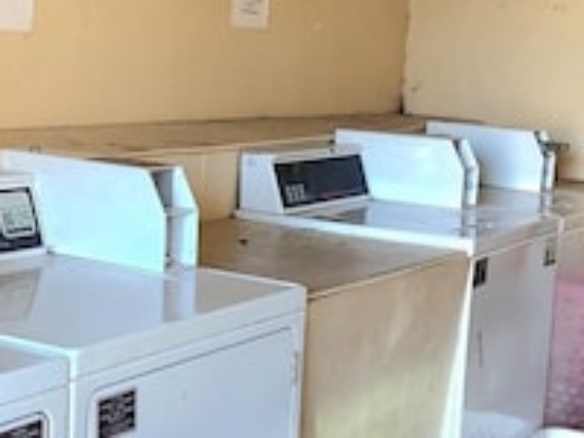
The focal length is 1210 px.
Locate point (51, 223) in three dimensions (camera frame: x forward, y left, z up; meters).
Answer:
(2.36, 0.47, -0.01)

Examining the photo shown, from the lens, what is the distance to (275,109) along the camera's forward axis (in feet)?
13.3

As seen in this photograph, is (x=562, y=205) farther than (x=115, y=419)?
Yes

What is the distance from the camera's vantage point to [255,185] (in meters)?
3.13

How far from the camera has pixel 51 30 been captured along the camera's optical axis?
3.05m

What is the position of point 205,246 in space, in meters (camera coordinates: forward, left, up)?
(2.70, 0.19, -0.06)

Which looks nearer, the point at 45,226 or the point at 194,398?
the point at 194,398

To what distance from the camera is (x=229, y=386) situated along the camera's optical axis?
80.3 inches

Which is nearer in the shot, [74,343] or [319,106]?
[74,343]

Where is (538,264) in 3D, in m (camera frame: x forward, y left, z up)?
(3.39, -0.68, -0.13)

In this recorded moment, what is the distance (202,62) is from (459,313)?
3.93ft

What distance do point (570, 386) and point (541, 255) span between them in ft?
1.92

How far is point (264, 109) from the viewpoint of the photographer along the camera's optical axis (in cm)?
398

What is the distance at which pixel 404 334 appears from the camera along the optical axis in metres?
2.71

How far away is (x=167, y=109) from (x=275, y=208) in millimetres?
607

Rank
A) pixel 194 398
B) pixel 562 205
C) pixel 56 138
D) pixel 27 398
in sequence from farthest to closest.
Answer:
pixel 562 205 > pixel 56 138 > pixel 194 398 > pixel 27 398

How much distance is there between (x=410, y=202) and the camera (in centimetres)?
350

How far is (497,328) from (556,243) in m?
0.43

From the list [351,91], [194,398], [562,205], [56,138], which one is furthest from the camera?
[351,91]

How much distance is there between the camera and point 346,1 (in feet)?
14.2

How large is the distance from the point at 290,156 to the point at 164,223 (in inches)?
40.1

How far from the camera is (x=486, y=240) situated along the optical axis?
119 inches

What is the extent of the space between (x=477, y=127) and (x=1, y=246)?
227 centimetres
